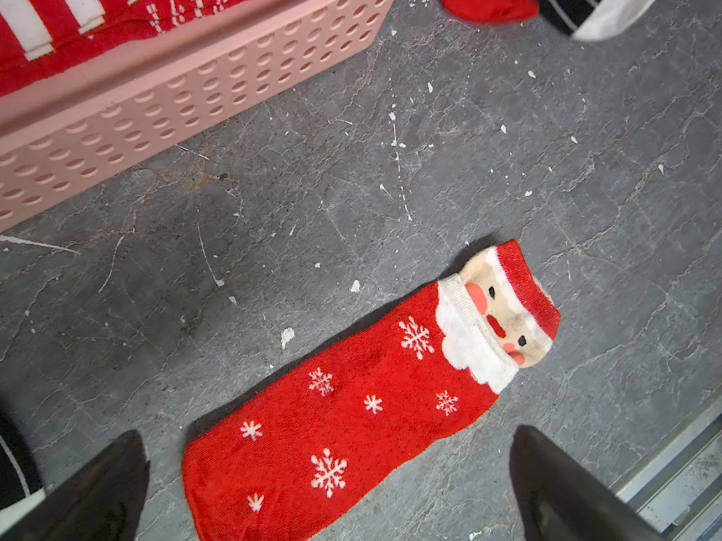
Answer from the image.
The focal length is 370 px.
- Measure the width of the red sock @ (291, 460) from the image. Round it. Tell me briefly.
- Around 8 cm, I'd say.
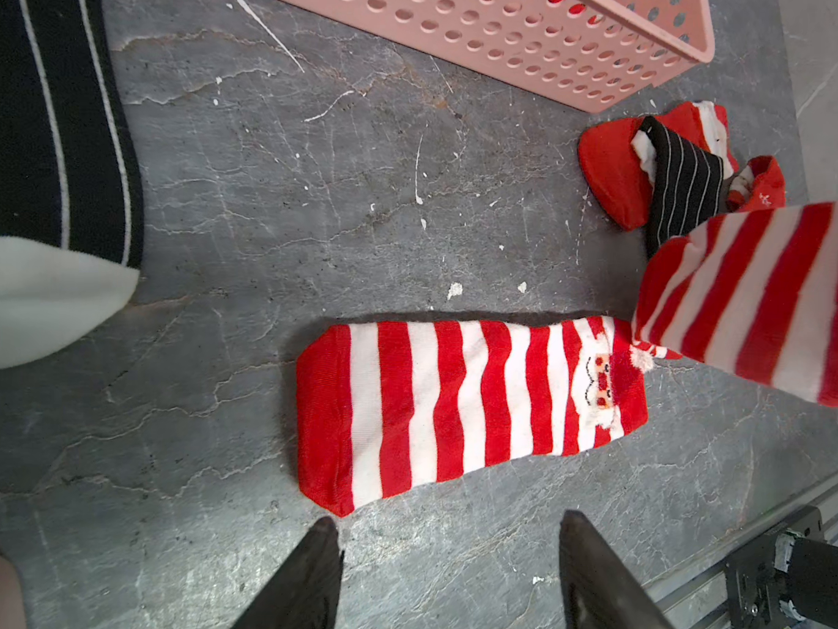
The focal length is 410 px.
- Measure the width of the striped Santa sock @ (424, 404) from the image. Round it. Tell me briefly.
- Around 8 cm, I'd say.
